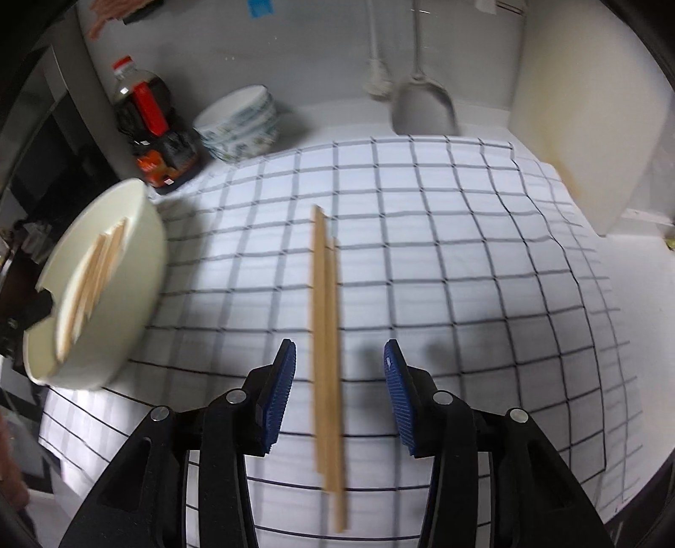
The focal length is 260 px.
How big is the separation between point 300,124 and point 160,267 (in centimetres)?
31.2

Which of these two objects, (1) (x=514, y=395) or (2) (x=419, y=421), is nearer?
(2) (x=419, y=421)

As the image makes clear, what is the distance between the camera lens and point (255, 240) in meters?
0.26

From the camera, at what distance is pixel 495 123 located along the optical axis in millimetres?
354

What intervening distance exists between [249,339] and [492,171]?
12.82 inches

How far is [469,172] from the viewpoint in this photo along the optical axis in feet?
0.88

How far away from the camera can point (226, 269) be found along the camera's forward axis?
240 mm

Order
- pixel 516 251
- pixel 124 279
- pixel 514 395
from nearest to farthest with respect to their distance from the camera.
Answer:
1. pixel 514 395
2. pixel 124 279
3. pixel 516 251

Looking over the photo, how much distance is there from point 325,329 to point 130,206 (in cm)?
34.2

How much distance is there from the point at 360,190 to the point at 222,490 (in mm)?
281

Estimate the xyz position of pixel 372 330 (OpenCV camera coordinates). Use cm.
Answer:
(2.5, 4.2, 18.8)

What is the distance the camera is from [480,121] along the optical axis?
0.36 metres

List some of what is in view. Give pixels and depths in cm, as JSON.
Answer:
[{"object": "checked cloth", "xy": [465, 253], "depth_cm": 21.4}]

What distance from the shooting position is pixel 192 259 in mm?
257

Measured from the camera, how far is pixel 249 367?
183 mm

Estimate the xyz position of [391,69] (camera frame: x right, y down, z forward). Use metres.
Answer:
(0.081, -0.315, 0.303)

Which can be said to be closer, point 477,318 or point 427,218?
point 477,318

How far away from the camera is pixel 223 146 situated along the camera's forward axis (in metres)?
0.30
